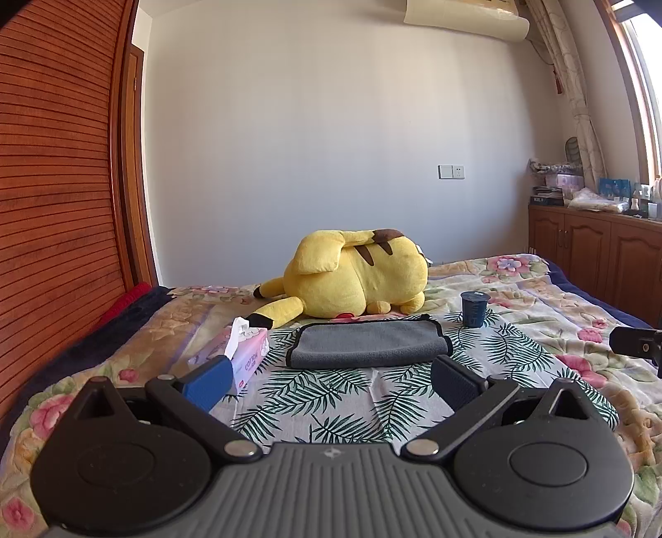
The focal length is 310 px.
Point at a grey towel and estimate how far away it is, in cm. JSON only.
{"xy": [368, 344], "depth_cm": 59.1}
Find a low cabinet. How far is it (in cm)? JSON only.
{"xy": [596, 253], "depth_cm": 115.8}
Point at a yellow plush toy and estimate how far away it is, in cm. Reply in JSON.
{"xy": [356, 277], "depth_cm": 79.7}
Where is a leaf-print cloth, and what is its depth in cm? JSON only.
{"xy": [352, 406], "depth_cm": 42.2}
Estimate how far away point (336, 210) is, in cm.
178.2
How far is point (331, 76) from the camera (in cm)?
153.9
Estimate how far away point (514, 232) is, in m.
1.815
